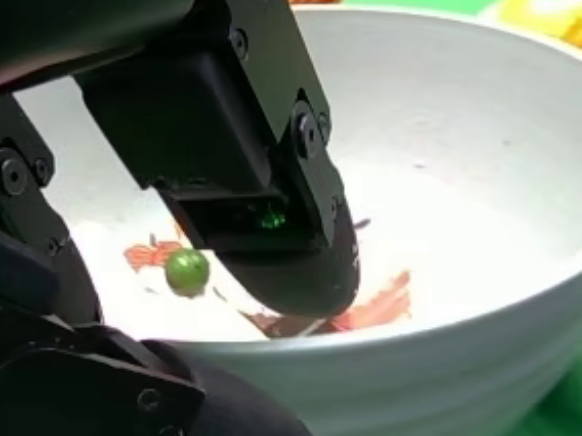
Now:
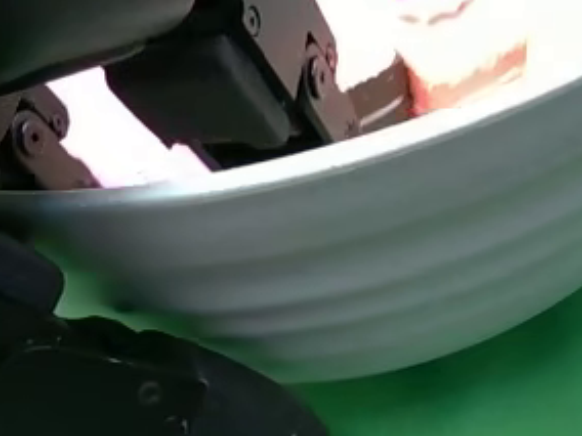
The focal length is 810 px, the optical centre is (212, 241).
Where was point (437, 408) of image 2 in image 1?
out of view
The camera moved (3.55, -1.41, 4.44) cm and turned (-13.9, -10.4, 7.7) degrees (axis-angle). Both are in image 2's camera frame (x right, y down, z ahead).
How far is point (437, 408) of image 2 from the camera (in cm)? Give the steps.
Match in image 1: out of view, so can't triangulate
Depth by eye ≈ 16.8 cm
